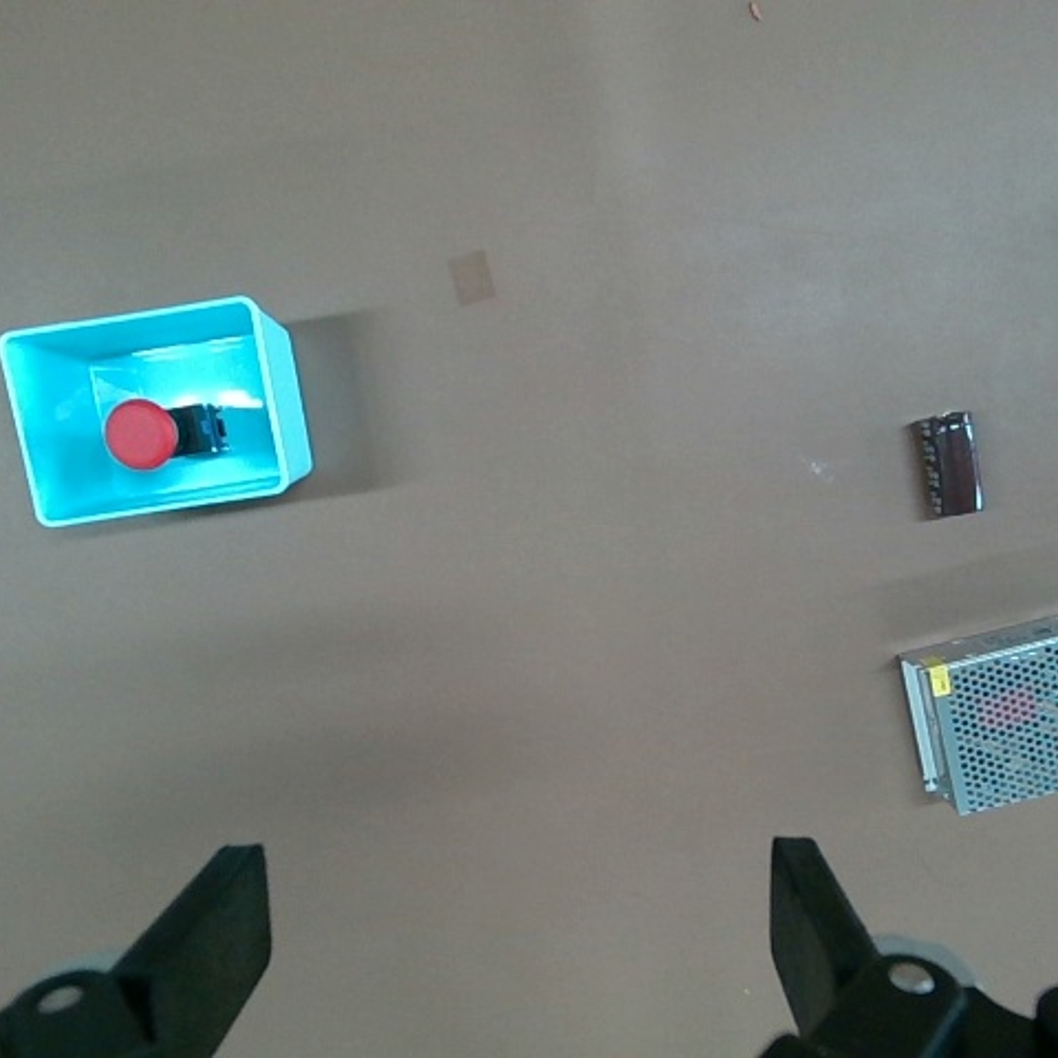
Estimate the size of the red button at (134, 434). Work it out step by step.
True span: about 3.9 cm
Edge pixels: (104, 434), (177, 434)
Span in the image = 177 - 104 = 73 px
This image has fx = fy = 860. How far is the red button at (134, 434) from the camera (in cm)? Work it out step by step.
Depth = focal length * true span / span in the image = 860 * 3.9 / 73 = 45.9 cm
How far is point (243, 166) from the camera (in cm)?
51.7
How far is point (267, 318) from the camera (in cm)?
48.4
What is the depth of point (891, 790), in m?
0.569
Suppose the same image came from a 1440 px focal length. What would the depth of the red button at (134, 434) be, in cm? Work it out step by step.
Depth = focal length * true span / span in the image = 1440 * 3.9 / 73 = 76.9 cm
